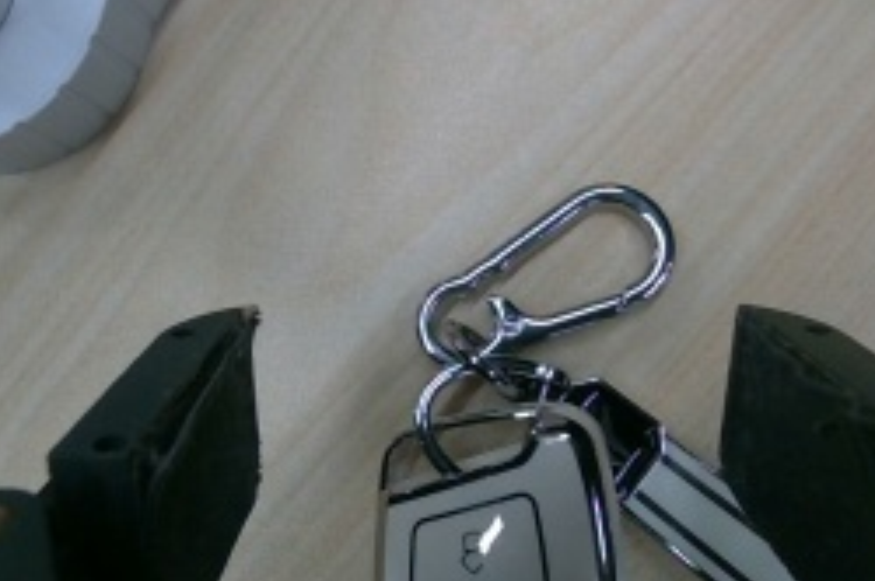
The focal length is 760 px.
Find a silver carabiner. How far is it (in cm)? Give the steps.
Location: (523, 327)
Edges: (420, 342), (668, 218)
Span in the image = sqrt((668 - 420)**2 + (342 - 218)**2) = 277 px
Real span ~ 4.8 cm
Depth = focal length * real span / span in the image = 760 * 4.8 / 277 = 13.2 cm
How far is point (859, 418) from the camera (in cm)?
7.1
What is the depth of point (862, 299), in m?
0.13
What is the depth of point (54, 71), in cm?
13.0
